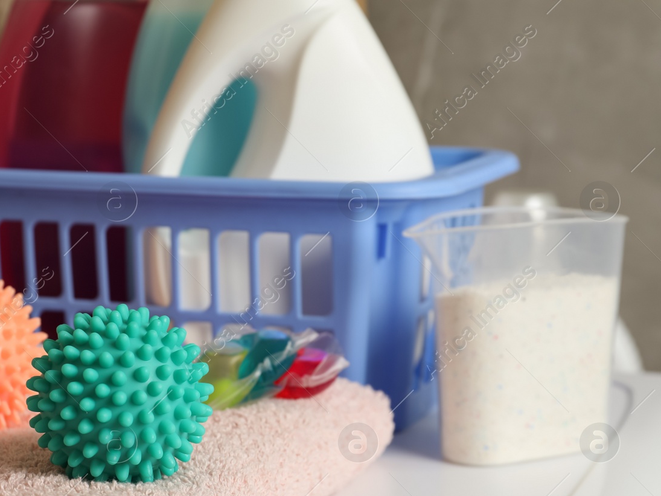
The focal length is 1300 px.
Question: Please tell me the depth of the pink detergent capsule as seen from the camera. Reply in plain English.
Answer: From the viewpoint of this photo, the pink detergent capsule is 55.0 cm away.

Question: Of the spot at pixel <317, 429> and the green dryer ball located at <119, 396>, which one is farther from the camera? Reply in plain English.
Answer: Between the green dryer ball located at <119, 396> and the spot at pixel <317, 429>, the one lying at greater depth is the spot at pixel <317, 429>.

Question: How much distance separates the camera from the blue plastic laundry basket? Reply in plain English.
Answer: The camera's distance to the blue plastic laundry basket comes out to 56.6 cm.

Question: I'd like the distance from the camera to the plastic measuring cup. Reply in plain English.
Answer: Measured from the camera, the plastic measuring cup is 54.9 cm away.

Question: Could you work out the distance between the blue plastic laundry basket located at <218, 205> and the pink detergent capsule located at <310, 373>? Reply in plain English.
Answer: The blue plastic laundry basket located at <218, 205> and the pink detergent capsule located at <310, 373> are 8.4 cm apart.

